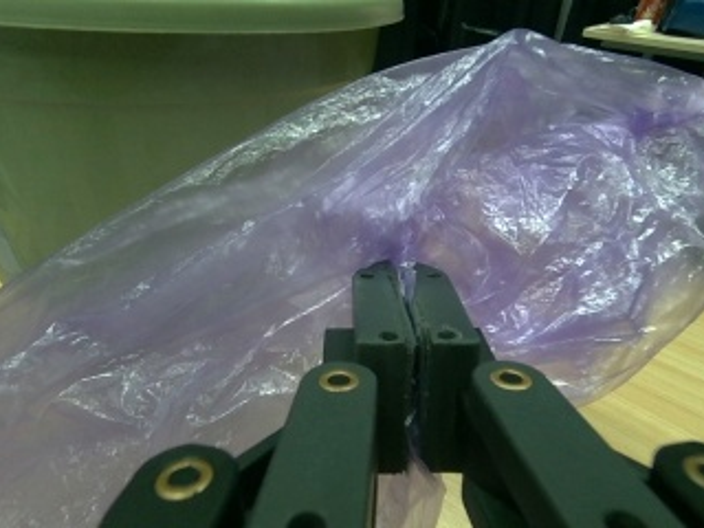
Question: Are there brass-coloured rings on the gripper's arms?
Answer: Yes, there are brass-coloured rings on the gripper's arms.

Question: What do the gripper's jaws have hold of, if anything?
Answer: The gripper is pinching a thin, see-through purple plastic bag.

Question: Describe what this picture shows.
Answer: A black gripper pinches a shiny, translucent purple plastic bag above a light wooden surface, with a large pale greenish container behind it.

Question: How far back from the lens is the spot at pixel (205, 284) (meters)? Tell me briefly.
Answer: Estimated at 0.140 m.

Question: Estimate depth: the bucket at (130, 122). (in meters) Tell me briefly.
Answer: Close to 0.156 m.

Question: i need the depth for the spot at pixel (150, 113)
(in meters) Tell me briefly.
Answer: Close to 0.156 m.

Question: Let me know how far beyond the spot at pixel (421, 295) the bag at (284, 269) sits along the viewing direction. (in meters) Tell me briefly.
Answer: My estimate is 0.045 m.

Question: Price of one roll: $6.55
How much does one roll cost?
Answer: $6.55

